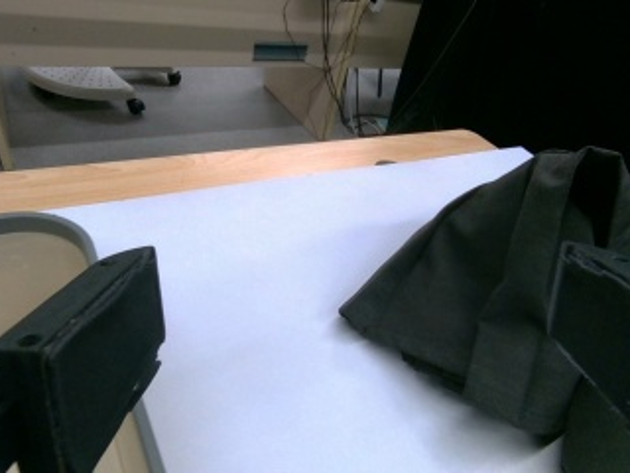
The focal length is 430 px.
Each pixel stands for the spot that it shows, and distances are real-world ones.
Operator: How far is it from the spot at <71, 83> over to the spot at <174, 397>? Use a full sentence.
Robot: A straight line from the spot at <71, 83> to the spot at <174, 397> would be 1677 mm long.
Operator: Report the depth value at the spot at <605, 410>. Use a full sentence.
Robot: Measured from the camera, the spot at <605, 410> is 256 mm away.
Operator: nearer the camera? the spot at <449, 32> or the spot at <465, 363>
Use a full sentence.
Robot: Between the spot at <449, 32> and the spot at <465, 363>, the one closer to the camera is the spot at <465, 363>.
Operator: Which object has the greater depth, the spot at <211, 237> or the spot at <71, 83>? Use a full sentence.
Robot: Seen from the camera, of the spot at <211, 237> and the spot at <71, 83> the further one is the spot at <71, 83>.
Operator: I want to know how far the spot at <270, 406> is from the camera. Use a full sentence.
Robot: Along the camera's viewing axis, the spot at <270, 406> is 272 mm out.
